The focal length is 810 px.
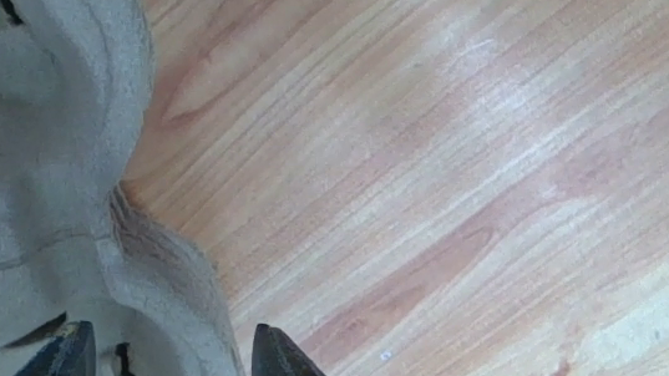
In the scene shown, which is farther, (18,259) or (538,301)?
(538,301)

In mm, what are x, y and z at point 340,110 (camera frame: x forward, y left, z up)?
(249, -1, 23)

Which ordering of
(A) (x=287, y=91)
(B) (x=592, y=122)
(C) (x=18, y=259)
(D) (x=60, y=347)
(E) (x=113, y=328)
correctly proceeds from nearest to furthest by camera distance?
(D) (x=60, y=347)
(C) (x=18, y=259)
(E) (x=113, y=328)
(A) (x=287, y=91)
(B) (x=592, y=122)

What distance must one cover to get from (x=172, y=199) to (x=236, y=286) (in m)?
0.035

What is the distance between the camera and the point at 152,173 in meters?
0.241

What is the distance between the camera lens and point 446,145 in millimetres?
258

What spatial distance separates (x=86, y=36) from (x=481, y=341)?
17.7 cm

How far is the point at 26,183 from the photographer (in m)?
0.158

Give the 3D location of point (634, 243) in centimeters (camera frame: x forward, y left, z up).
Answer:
(28.0, -9.3, -1.8)

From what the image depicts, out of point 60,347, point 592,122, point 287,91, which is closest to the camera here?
point 60,347

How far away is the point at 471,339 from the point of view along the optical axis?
0.909 ft

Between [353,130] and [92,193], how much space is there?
0.353 feet

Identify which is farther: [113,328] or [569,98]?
[569,98]

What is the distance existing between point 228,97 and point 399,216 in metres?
0.065

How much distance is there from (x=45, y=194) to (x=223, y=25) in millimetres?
94

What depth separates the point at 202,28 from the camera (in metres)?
0.234

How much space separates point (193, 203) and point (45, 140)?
85mm

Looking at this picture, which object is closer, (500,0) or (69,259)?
(69,259)

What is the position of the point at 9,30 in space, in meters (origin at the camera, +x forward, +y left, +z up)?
(0.182, 0.076, 0.037)

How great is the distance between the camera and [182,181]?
0.244 m

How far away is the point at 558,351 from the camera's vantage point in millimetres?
284

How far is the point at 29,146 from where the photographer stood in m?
0.165

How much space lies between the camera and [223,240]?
25.1cm
